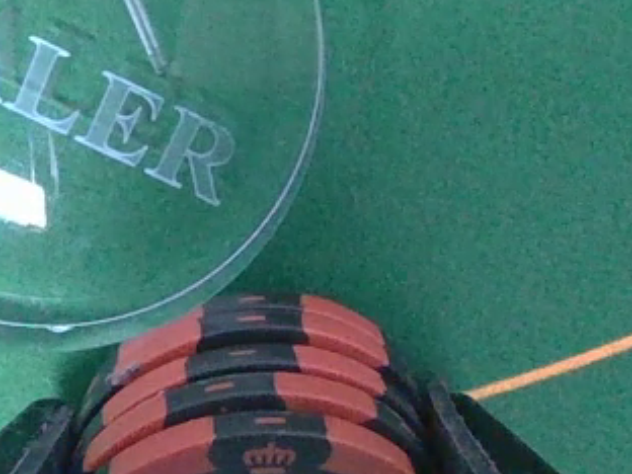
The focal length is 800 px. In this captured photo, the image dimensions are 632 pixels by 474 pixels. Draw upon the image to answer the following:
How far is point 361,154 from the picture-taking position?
0.085m

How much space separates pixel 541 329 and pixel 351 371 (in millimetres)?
26

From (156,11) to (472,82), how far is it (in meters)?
0.033

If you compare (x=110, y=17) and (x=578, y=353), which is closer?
(x=110, y=17)

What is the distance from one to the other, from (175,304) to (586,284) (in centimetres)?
4.6

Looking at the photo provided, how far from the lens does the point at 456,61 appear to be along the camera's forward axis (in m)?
0.081

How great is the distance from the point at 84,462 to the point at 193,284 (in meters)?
0.022

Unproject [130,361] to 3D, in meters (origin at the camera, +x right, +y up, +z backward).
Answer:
(-0.020, -0.013, -0.085)

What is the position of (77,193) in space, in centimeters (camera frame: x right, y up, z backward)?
(-2.6, 0.5, -8.3)

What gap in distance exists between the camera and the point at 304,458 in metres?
0.074

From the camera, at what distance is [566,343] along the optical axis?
0.096 metres

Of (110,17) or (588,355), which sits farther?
(588,355)

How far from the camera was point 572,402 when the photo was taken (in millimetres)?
99

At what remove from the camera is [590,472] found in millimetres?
104

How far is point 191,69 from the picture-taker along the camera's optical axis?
7.9 cm

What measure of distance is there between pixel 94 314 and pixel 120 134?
22 mm

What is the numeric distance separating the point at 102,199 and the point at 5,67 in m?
0.017

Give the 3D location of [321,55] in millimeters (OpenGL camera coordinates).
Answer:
(0, 18, -79)

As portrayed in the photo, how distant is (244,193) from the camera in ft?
0.276

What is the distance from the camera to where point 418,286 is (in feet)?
0.301
